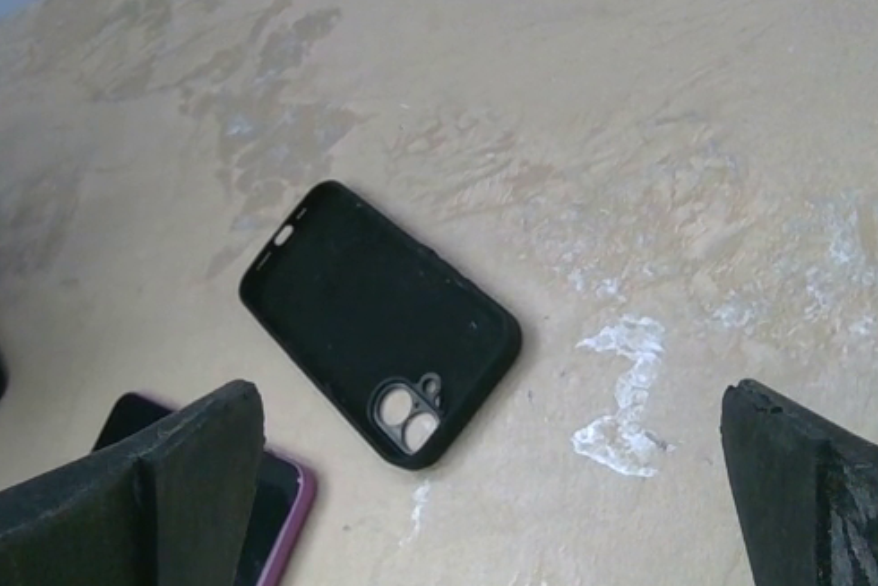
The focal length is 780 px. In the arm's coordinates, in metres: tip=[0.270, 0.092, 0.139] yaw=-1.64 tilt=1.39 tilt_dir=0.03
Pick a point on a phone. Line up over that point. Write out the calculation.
Phone: at (287, 482)
Going straight down, the gripper lands at: (685, 523)
Offset right in the picture ≈ -0.160 m
Offset up in the picture ≈ 0.030 m
Picture right, in the arm's axes = (cos(yaw), sin(yaw)) = (cos(-1.64), sin(-1.64)) = (-0.069, -0.998)
Picture up, in the arm's axes = (-sin(yaw), cos(yaw)) = (0.998, -0.069)
Move = offset right · picture right + offset up · picture up = -0.160 · (-0.069, -0.998) + 0.030 · (0.998, -0.069) = (0.041, 0.158) m
Goal = tip + move = (0.270, 0.092) + (0.041, 0.158) = (0.311, 0.250) m
Length of the move = √(0.041² + 0.158²) = 0.163 m
Lined up before the move (within 0.02 m)? 0.163 ≥ 0.02, so no
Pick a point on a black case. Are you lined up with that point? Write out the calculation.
Black case: at (371, 312)
Going straight down, the gripper lands at: (685, 523)
Offset right in the picture ≈ -0.126 m
Offset up in the picture ≈ 0.102 m
Picture right, in the arm's axes = (cos(yaw), sin(yaw)) = (cos(-1.64), sin(-1.64)) = (-0.069, -0.998)
Picture up, in the arm's axes = (-sin(yaw), cos(yaw)) = (0.998, -0.069)
Move = offset right · picture right + offset up · picture up = -0.126 · (-0.069, -0.998) + 0.102 · (0.998, -0.069) = (0.110, 0.119) m
Goal = tip + move = (0.270, 0.092) + (0.110, 0.119) = (0.380, 0.211) m
Length of the move = √(0.110² + 0.119²) = 0.162 m
Lined up (within 0.02 m)? 0.162 ≥ 0.02, so no
